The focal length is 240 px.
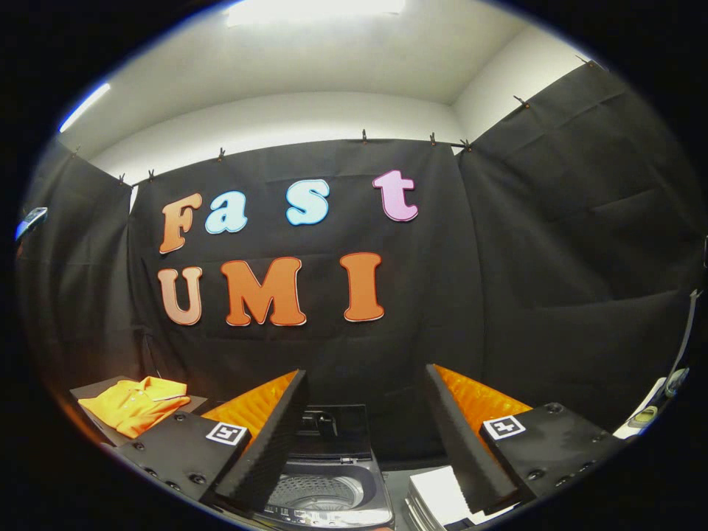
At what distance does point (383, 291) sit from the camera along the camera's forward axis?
0.977 meters

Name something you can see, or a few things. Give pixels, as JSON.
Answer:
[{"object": "folded orange polo shirt", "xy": [134, 404]}, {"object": "dark top-loading washing machine", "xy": [330, 487]}]

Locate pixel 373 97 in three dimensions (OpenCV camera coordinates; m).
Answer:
(0.133, -1.569, 1.448)

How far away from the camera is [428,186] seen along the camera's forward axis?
1.073 m

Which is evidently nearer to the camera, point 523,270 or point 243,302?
point 523,270

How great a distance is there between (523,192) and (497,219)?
0.652 ft

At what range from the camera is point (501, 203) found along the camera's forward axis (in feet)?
2.977

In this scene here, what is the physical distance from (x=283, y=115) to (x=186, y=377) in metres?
1.951

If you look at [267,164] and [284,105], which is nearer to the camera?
[267,164]

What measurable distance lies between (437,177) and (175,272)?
1.431 meters

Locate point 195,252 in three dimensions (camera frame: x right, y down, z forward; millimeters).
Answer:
(-771, -76, 961)

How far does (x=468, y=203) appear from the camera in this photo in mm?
1048

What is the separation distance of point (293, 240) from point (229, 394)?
0.927 metres

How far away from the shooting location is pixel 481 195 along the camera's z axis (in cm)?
100.4

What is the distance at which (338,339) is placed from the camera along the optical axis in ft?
3.080

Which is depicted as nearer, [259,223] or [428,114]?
[259,223]

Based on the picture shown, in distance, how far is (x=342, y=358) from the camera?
3.041ft

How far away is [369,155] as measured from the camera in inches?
43.07
